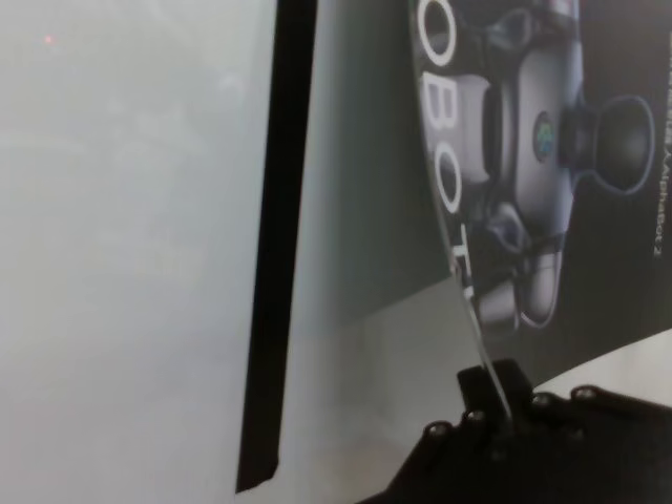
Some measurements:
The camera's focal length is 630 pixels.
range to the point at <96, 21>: 13.2 cm
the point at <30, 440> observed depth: 13.3 cm
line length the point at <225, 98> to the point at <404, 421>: 13.7 cm
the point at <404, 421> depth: 23.6 cm
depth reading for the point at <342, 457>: 21.1 cm
